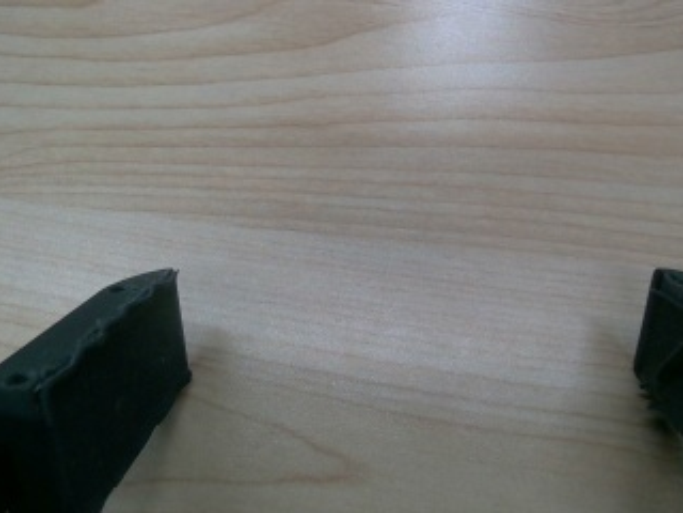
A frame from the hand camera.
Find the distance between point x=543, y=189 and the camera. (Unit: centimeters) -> 11 cm
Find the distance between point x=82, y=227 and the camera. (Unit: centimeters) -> 12 cm
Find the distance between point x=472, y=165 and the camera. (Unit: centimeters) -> 12 cm
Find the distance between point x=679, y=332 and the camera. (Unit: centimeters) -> 7 cm
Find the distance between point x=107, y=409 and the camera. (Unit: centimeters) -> 7 cm
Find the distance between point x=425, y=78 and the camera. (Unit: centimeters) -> 13 cm
